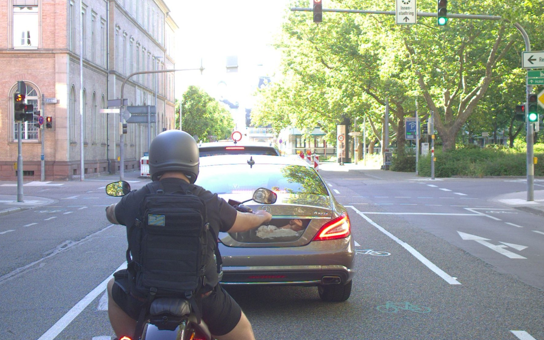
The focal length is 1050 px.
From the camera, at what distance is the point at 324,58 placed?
76.1 metres

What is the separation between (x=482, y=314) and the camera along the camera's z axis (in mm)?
9730

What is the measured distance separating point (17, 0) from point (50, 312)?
40730 millimetres

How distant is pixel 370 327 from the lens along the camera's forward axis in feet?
29.5

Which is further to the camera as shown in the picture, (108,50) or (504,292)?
(108,50)

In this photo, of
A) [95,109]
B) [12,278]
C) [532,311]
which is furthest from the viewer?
[95,109]

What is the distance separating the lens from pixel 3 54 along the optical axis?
4822 centimetres

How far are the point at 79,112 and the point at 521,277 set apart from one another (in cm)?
3828

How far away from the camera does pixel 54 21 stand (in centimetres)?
4825

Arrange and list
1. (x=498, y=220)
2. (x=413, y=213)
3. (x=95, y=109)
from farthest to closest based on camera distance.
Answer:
(x=95, y=109), (x=413, y=213), (x=498, y=220)

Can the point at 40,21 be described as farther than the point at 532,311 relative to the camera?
Yes

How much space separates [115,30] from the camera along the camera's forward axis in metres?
59.9

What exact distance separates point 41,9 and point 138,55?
13809 mm

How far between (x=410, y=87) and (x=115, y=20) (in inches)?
803

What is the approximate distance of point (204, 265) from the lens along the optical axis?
492 cm

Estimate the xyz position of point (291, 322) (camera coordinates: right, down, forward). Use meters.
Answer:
(0.17, 1.33, 9.23)

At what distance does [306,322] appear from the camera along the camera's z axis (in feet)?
30.4

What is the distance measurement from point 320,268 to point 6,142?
41325mm

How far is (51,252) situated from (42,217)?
825 cm

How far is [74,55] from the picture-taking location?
48.2 m

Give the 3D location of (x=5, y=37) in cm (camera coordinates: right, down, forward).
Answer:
(-1231, -610, 4826)

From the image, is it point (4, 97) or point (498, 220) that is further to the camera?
point (4, 97)

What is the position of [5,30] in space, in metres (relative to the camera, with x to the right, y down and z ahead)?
(-12.29, -6.39, 48.29)
